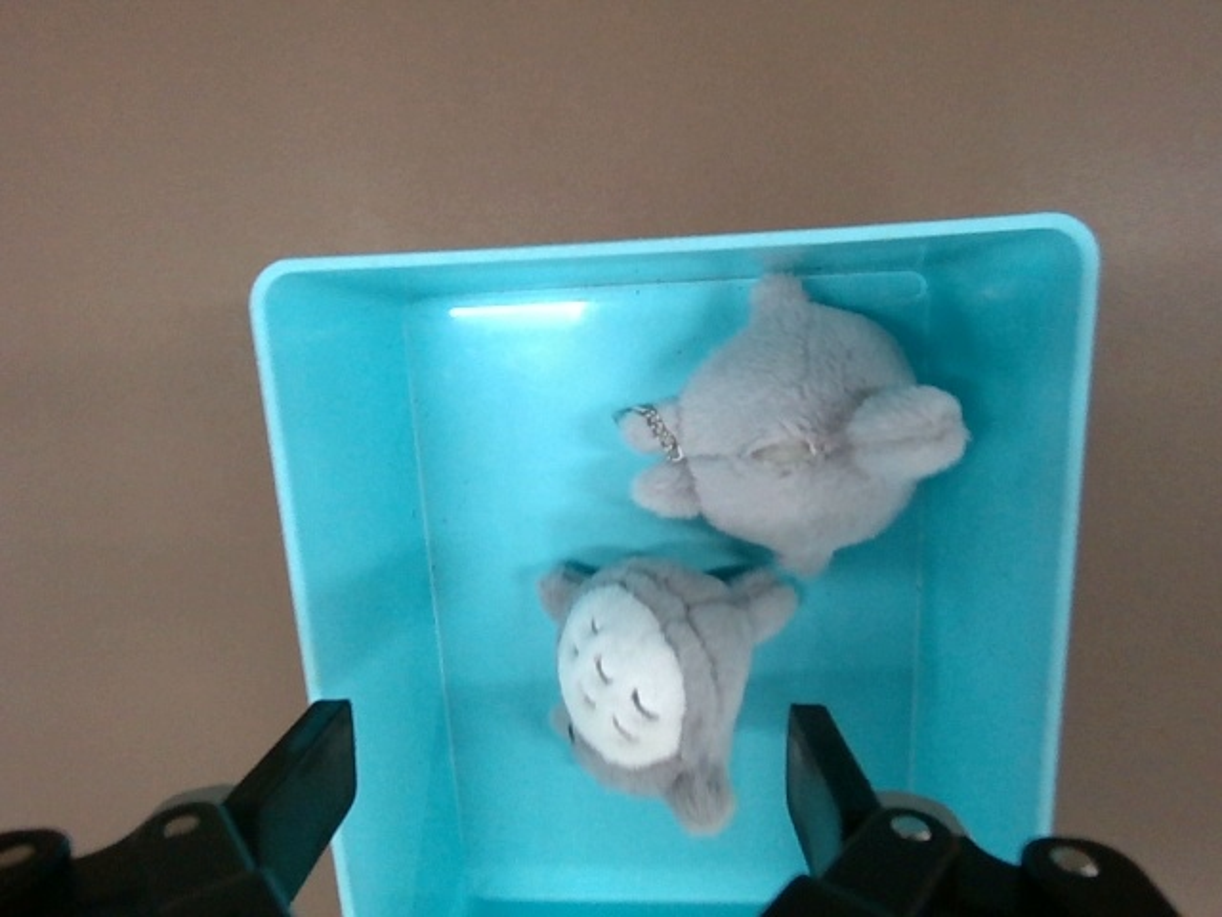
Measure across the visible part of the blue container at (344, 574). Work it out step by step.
Actual size: about 24.4 cm
Opposite edges: (295, 601), (1076, 554)
Apparent size = sqrt((1076 - 295)^2 + (601 - 554)^2) = 782 px
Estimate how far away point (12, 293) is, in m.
0.33
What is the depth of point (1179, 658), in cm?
32.6
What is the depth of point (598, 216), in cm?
30.3
